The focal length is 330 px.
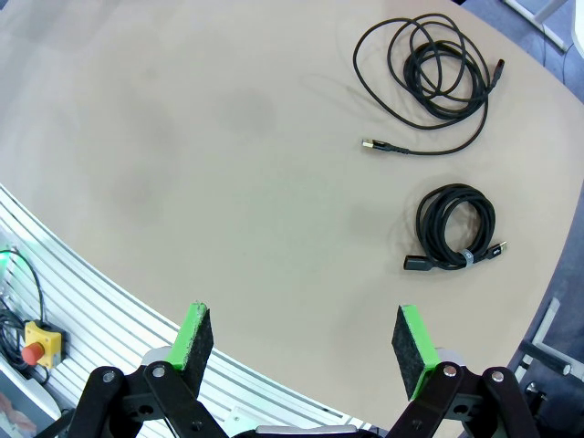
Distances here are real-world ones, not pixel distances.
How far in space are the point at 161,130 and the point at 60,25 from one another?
341mm

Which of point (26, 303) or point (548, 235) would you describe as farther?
point (26, 303)

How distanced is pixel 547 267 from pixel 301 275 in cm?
35.8

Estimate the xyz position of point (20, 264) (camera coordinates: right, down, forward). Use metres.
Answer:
(-0.598, 0.082, 0.544)

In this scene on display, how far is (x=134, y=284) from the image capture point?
0.389m

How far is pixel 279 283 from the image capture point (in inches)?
15.10

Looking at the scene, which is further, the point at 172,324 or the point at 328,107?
the point at 172,324

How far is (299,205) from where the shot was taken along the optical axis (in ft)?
1.259

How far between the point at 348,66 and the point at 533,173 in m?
0.299

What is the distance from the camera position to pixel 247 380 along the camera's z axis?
52.6cm

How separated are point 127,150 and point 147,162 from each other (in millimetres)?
38

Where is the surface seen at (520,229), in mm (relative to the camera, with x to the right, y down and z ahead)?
(310, 4, 375)

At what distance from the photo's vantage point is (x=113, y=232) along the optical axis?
391mm

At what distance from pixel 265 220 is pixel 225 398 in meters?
0.356

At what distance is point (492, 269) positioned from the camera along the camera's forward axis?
0.376 m

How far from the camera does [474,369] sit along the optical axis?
374 mm

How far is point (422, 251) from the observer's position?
0.380 meters

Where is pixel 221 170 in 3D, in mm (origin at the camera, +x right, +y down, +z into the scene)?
(-86, -68, 387)

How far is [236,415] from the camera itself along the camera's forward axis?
1.715 feet

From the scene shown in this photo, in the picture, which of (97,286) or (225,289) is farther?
(97,286)

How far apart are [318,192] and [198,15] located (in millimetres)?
310
